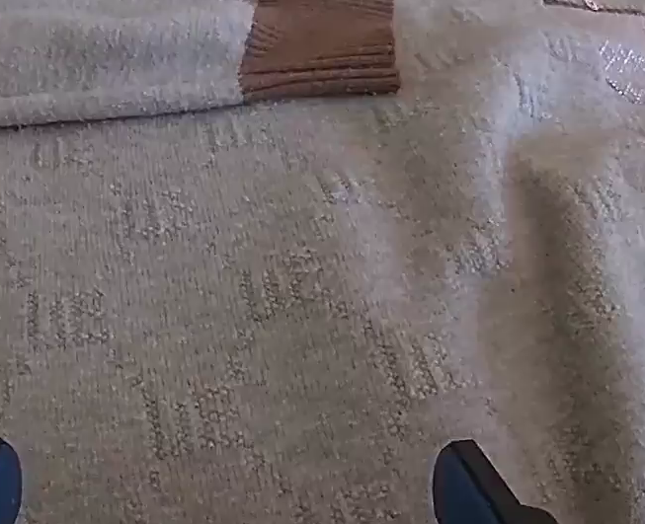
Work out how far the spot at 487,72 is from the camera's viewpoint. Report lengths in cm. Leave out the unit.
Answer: 23.7
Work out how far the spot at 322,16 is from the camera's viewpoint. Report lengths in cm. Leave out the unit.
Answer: 26.0
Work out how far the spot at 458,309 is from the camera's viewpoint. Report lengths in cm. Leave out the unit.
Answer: 17.7
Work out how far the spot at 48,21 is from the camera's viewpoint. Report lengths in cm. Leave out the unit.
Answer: 21.2
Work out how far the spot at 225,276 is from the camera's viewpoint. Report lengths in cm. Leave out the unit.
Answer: 18.2
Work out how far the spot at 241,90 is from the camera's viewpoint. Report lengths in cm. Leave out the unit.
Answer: 22.9
